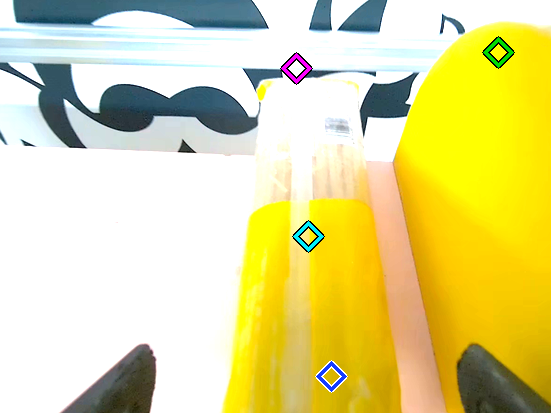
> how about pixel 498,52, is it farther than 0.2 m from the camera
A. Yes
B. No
B
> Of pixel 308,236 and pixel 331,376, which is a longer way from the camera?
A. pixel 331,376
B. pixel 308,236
B
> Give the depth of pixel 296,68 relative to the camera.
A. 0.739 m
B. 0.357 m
B
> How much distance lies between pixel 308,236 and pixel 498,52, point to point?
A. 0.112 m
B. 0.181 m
A
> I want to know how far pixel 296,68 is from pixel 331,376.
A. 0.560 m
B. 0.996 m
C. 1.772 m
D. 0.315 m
D
